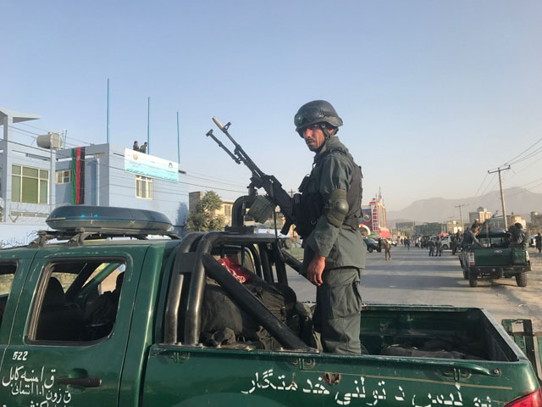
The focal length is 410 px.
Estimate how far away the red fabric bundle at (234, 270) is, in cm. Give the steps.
Edges: (221, 257), (248, 282)
Physical span ≈ 24.4 cm
Apparent span = √((248 − 221)² + (282 − 257)²) = 37 px
Depth = focal length × physical span ÷ apparent span = 410 × 24.4 ÷ 37 = 270.4 cm
